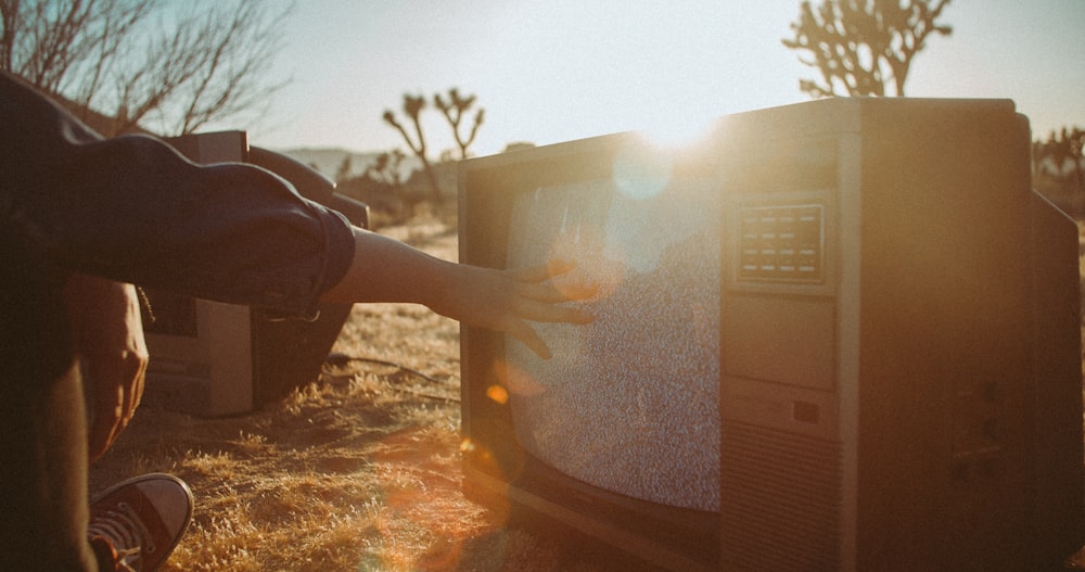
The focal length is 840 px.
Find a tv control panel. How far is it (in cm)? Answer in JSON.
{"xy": [781, 243], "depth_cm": 78.3}
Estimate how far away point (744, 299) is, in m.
0.809
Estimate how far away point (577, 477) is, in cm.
112.8
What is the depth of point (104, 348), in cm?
81.0
